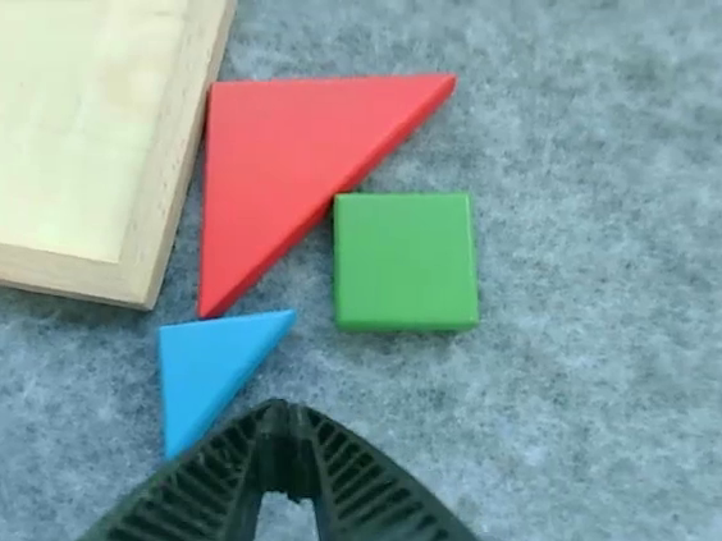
Width of the green square please. In centimetres, please. A rough figure will do. Leave out the unit.
=> 4
Depth estimate for the green square, please. In centimetres, please. A rough figure will do. Leave out the unit.
=> 14
Camera-to-light blue triangle at x=211, y=365 range (centimetres)? A rough figure will do. Leave out the unit.
=> 14
What distance is there between the red triangle at x=275, y=168 and the green square at x=405, y=260 (centimetres)? A rough figure will do. Leave out the unit.
=> 4
